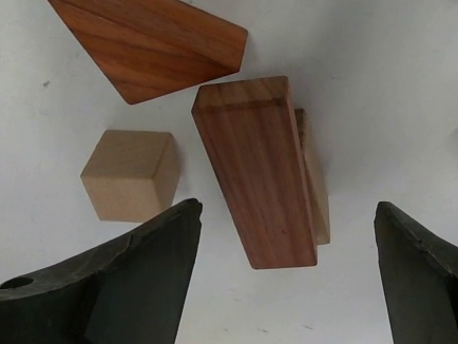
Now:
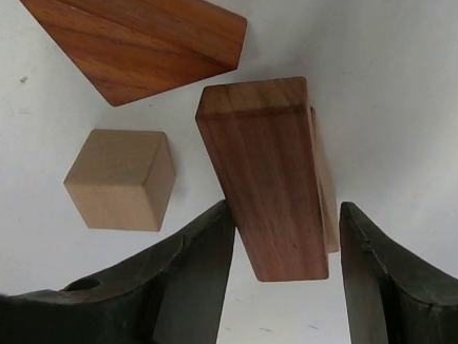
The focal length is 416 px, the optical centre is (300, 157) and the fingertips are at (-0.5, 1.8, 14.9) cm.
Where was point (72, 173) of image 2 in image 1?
[87, 168]
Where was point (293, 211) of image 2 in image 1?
[280, 198]
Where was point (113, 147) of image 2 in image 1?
[125, 145]
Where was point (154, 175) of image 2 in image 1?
[162, 170]
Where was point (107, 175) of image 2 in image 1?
[119, 169]
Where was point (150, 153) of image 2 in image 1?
[158, 150]
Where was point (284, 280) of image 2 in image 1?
[276, 267]
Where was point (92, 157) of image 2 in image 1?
[105, 154]
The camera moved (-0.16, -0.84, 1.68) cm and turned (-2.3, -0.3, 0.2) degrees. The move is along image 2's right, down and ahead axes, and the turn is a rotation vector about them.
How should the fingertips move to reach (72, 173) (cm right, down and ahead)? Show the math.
In image 1: (87, 168)
Lens distortion: small
With the camera's turn undone = (87, 168) rotated by (2.3, 0.3, -0.2) degrees = (90, 152)
Shift in y = 152 − 173 = -21 px
Pixels from centre = 152 − 157 = -5 px
Depth = (focal length × move down − pixels from centre × move ahead) / shift = (416 × (-0.84) − (-5) × 1.68) / (-21) = (-349.44 − (-8.4)) / (-21) = -341.04 / (-21) = 16.2 cm
Right of the camera = (x − centre x) × depth / focal length = (72 − 300) × 16.2 / 416 = -8.9 cm
Down from the camera = (y − centre y) × depth / focal length = (173 − 157) × 16.2 / 416 = 0.6 cm
From the fingertips = (right, down, depth) − fingertips = (-8.9, 0.6, 16.2) − (-0.5, 1.8, 14.9) = (-8.4, -1.2, 1.3) cm
Between the fingers? no
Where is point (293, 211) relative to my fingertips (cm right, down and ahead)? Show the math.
In image 1: (280, 198)
Lens distortion: small
With the camera's turn undone = (280, 198) rotated by (2.3, 0.3, -0.2) degrees = (282, 181)
Shift in y = 181 − 211 = -30 px
Pixels from centre = 181 − 157 = 24 px
Depth = (focal length × move down − pixels from centre × move ahead) / shift = (416 × (-0.84) − 24 × 1.68) / (-30) = (-349.44 − 40.32) / (-30) = -389.76 / (-30) = 13.0 cm
Right of the camera = (x − centre x) × depth / focal length = (293 − 300) × 13.0 / 416 = -0.2 cm
Down from the camera = (y − centre y) × depth / focal length = (211 − 157) × 13.0 / 416 = 1.7 cm
From the fingertips = (right, down, depth) − fingertips = (-0.2, 1.7, 13.0) − (-0.5, 1.8, 14.9) = (0.3, -0.1, -1.9) cm
Between the fingers? maybe
